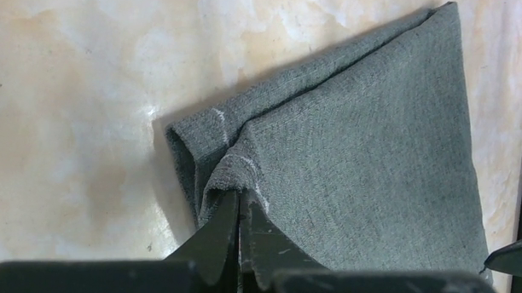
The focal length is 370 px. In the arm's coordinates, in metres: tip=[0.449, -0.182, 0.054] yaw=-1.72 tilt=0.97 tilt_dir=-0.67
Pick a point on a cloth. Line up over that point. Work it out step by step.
Cloth: at (342, 138)
Where the gripper would land: (208, 189)
Gap right in the picture ≈ 0.094 m
Gap up in the picture ≈ 0.022 m
Picture right, in the arm's axes = (cos(yaw), sin(yaw)) = (cos(-1.72), sin(-1.72)) = (-0.149, -0.989)
Picture up, in the arm's axes = (-sin(yaw), cos(yaw)) = (0.989, -0.149)
Move = gap right × picture right + gap up × picture up = 0.094 × (-0.149, -0.989) + 0.022 × (0.989, -0.149) = (0.008, -0.096) m
Target = tip + move = (0.449, -0.182) + (0.008, -0.096) = (0.457, -0.278) m
Length of the move = √(0.008² + (-0.096)²) = 0.096 m
Lined up already (within 0.02 m)? 0.096 ≥ 0.02, so no
